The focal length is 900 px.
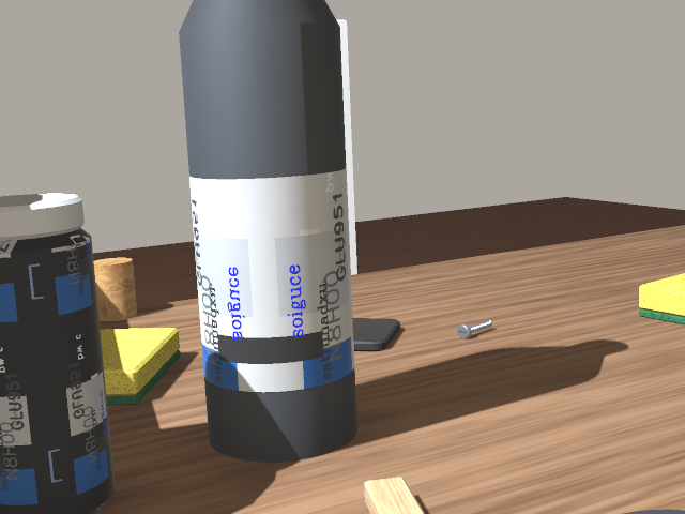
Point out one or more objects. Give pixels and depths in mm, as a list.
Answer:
- cylinder (116,289): 824 mm

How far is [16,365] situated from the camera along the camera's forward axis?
0.40 meters

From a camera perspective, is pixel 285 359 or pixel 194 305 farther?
pixel 194 305

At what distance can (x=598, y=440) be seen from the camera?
0.50 metres

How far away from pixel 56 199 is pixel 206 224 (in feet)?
0.29

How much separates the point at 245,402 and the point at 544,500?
16.4cm

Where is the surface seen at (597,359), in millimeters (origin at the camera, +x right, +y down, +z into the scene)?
(184, 74, 647)

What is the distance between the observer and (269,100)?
455mm

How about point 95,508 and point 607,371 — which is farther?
point 607,371

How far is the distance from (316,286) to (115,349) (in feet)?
0.73

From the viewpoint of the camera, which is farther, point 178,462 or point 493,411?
point 493,411

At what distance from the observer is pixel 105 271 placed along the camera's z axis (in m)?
0.82

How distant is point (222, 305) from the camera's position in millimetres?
482

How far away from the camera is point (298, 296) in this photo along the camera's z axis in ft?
1.56

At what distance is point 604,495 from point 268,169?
23.1 cm

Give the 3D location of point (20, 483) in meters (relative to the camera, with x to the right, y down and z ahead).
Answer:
(-0.147, 0.104, 0.410)

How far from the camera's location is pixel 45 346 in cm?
40.3

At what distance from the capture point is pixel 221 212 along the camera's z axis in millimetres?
471
